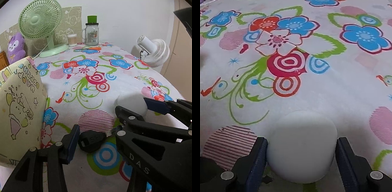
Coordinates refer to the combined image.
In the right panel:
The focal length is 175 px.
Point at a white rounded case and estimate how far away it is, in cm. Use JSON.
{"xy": [302, 147], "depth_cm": 10.8}
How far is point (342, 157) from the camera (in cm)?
9.7
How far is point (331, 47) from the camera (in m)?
0.22
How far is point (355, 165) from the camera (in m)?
0.08
